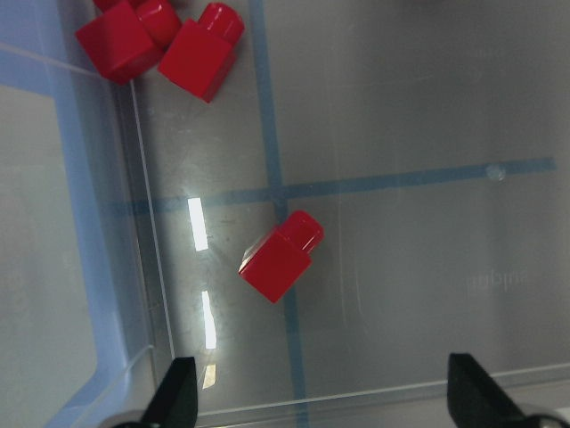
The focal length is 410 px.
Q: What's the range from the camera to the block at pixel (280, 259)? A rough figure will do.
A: Roughly 259 millimeters.
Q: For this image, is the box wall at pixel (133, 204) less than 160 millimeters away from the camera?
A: No.
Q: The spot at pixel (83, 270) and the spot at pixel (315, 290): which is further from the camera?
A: The spot at pixel (315, 290).
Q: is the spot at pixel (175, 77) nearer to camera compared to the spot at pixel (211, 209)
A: Yes.
